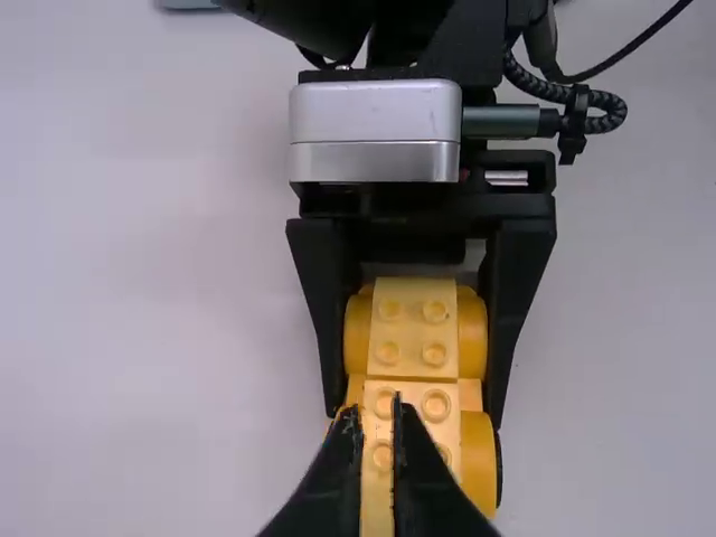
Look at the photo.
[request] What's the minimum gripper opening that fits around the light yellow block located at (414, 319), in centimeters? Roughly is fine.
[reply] 3 cm.
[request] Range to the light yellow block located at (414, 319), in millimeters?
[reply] 159 mm.
